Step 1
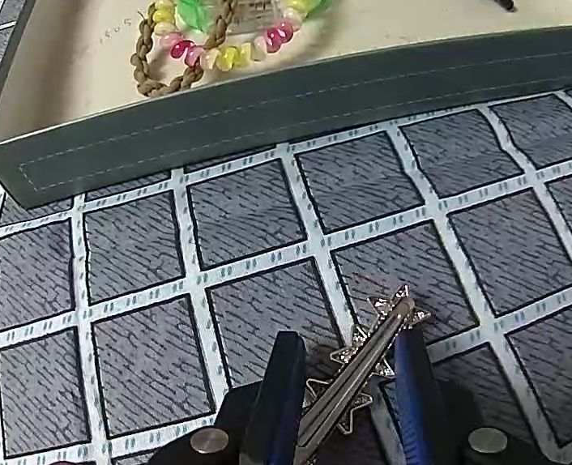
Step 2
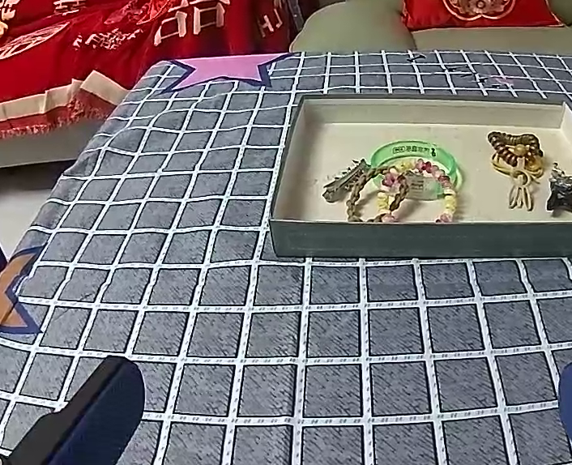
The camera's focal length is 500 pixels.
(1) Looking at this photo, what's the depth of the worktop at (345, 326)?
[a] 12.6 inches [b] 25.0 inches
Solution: a
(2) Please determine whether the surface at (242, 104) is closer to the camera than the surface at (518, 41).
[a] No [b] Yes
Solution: b
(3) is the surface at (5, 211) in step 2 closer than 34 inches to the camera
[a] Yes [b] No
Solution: b
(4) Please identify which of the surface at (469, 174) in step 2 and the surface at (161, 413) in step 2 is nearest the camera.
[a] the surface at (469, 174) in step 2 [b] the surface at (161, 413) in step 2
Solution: b
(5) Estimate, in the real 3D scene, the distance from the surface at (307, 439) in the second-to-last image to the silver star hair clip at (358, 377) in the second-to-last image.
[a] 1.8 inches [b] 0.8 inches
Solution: b
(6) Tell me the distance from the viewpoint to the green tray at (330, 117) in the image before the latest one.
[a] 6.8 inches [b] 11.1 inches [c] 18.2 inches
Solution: a
